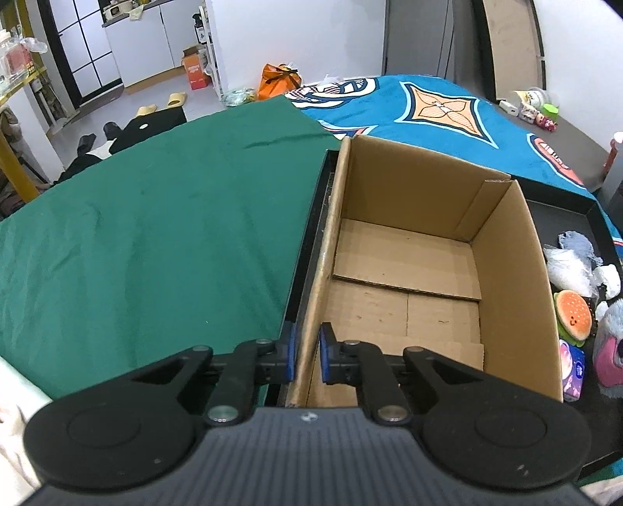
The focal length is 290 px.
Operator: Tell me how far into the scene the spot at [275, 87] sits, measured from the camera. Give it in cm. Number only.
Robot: 109.7
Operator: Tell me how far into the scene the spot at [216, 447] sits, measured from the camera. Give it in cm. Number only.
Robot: 4.7
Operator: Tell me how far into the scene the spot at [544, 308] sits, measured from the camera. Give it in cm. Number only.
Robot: 12.5
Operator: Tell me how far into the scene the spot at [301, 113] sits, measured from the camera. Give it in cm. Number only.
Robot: 43.3
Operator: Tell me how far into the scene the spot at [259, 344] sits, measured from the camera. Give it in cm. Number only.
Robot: 10.0
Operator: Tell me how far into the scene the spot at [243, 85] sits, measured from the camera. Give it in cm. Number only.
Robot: 119.4
